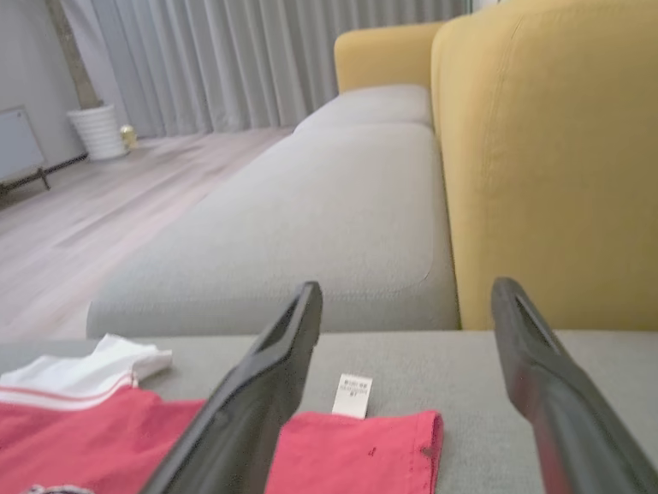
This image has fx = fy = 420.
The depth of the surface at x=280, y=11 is 342.0 cm.
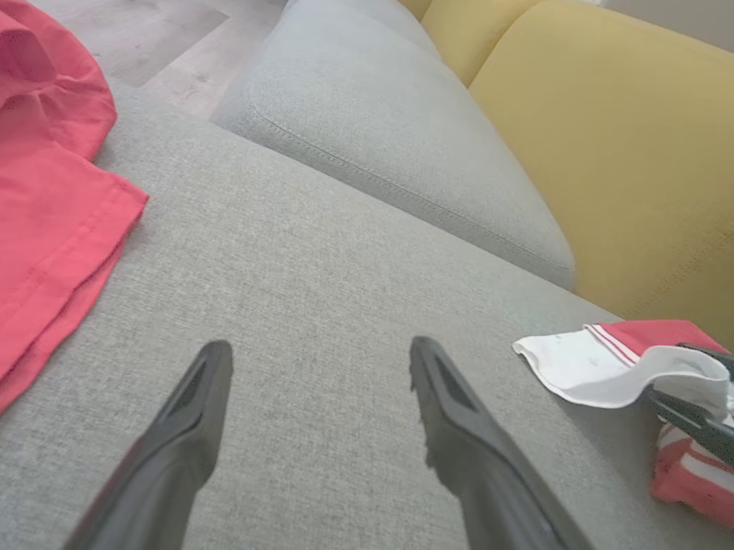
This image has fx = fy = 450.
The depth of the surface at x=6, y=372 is 13.0 cm.
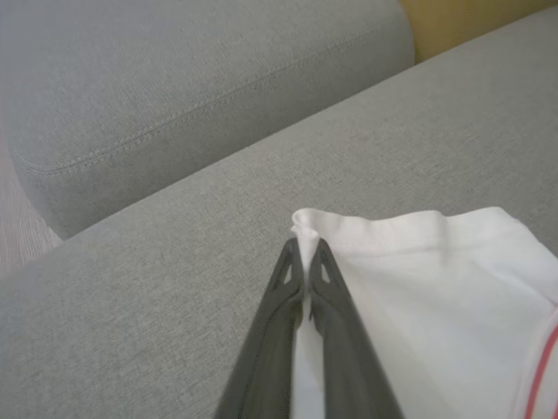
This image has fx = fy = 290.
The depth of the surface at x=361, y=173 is 19.7 cm.
